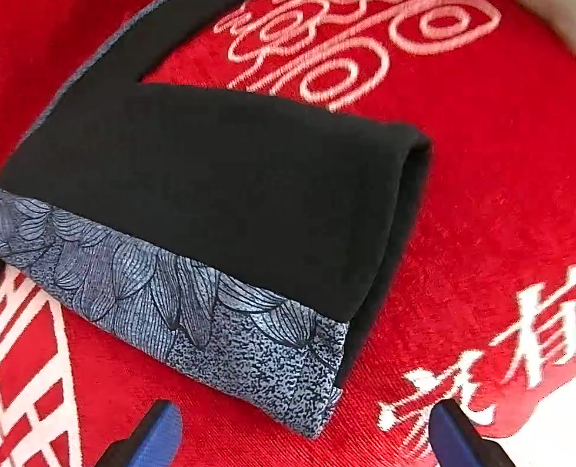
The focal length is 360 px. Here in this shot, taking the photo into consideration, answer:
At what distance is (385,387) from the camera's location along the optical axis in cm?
14.1

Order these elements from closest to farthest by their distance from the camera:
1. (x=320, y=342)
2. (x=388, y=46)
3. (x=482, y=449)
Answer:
(x=482, y=449) → (x=320, y=342) → (x=388, y=46)

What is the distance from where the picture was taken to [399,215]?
145mm

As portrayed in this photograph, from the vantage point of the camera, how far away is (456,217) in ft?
0.477

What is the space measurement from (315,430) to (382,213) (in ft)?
0.323

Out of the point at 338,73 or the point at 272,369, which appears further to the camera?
the point at 338,73

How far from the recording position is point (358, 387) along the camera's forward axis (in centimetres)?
14.3

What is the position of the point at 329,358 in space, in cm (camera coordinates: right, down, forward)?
(1.7, 5.1, 14.1)

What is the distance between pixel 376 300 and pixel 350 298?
1.1 cm

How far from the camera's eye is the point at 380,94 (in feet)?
0.581

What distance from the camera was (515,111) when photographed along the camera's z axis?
0.485 feet

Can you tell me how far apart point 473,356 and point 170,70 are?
27.4 centimetres

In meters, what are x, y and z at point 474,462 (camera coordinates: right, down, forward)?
(0.046, 0.053, 0.066)

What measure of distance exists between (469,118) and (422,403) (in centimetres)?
13.7

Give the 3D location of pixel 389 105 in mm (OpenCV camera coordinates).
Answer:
(50, -68, 173)

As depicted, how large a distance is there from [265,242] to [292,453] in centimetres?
9.9

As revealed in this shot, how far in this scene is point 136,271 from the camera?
0.187 m

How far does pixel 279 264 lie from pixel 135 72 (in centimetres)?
22.6

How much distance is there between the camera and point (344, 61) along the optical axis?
0.633 ft

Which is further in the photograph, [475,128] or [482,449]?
[475,128]

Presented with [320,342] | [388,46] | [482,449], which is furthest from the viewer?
[388,46]

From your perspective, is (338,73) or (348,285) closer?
(348,285)

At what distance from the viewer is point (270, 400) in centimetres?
14.9
